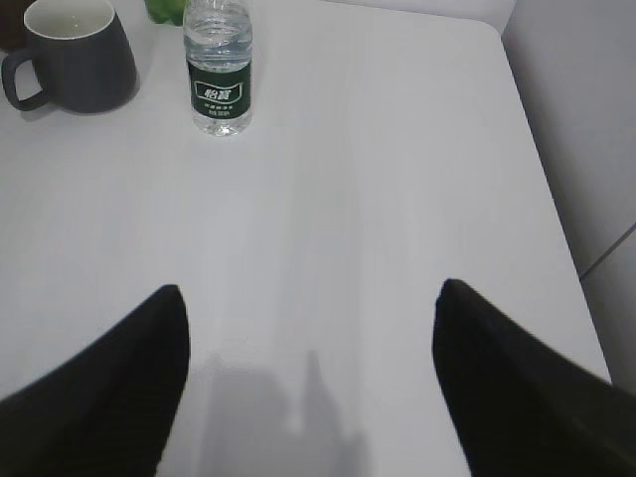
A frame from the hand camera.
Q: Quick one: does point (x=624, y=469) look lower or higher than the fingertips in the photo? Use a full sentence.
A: In the photo, point (x=624, y=469) appears lower than the fingertips.
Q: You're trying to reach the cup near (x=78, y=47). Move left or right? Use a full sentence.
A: In this image, the cup near (x=78, y=47) sits on the gripper's left.
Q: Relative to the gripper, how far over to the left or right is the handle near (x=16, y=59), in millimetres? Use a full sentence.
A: I need to move sideways to line up with the handle near (x=16, y=59), and the move is 232 millimetres left.
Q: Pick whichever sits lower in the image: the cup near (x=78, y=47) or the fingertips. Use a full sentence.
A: The fingertips are lower in the image.
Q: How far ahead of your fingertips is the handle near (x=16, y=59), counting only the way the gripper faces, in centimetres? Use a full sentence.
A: Only counting the approach direction, the handle near (x=16, y=59) is forward of the fingertip plane by 31.7 centimetres.
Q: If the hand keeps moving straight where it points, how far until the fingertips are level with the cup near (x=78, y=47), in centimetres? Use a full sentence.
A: Counting only the direction the gripper points, the cup near (x=78, y=47) is ahead of the jaw tips by 32.4 centimetres.
